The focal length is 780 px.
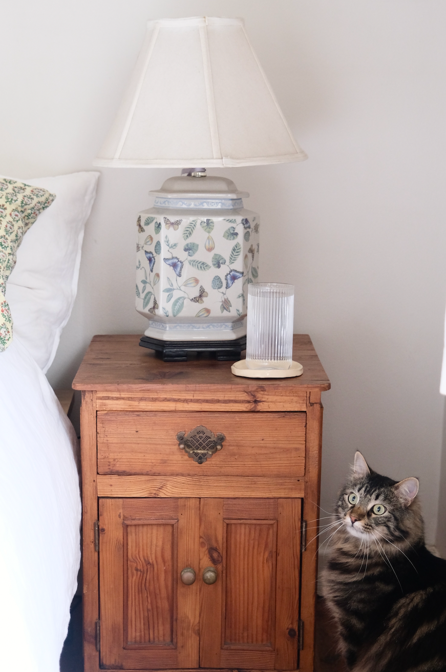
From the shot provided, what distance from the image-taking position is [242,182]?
180 centimetres

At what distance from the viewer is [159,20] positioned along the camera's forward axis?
1451 millimetres

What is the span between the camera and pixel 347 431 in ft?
6.26

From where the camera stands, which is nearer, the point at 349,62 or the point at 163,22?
the point at 163,22

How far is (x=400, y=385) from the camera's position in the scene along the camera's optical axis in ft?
6.22

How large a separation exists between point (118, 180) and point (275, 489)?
811 mm

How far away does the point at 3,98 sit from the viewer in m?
1.76

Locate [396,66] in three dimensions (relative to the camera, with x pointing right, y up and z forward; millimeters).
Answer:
(384, 597, 1763)

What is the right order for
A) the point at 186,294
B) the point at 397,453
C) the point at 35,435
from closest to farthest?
the point at 35,435 < the point at 186,294 < the point at 397,453

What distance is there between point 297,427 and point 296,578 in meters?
0.30

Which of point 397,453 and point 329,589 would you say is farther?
point 397,453

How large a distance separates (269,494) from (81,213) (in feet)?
2.46

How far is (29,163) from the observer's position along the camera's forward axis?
5.85 feet

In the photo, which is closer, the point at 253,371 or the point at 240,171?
the point at 253,371

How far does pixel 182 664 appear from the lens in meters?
1.50

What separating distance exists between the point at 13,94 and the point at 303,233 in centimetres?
73

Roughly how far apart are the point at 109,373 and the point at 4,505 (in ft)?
1.72

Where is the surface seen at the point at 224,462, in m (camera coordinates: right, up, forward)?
(0.00, -0.24, 1.44)

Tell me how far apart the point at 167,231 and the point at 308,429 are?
0.47 metres

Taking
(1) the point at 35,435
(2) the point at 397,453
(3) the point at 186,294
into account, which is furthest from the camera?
(2) the point at 397,453

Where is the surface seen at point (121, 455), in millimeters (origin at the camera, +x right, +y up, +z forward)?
(-190, -224, 1437)

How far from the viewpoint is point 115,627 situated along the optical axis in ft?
4.87

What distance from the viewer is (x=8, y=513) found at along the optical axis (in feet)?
3.16
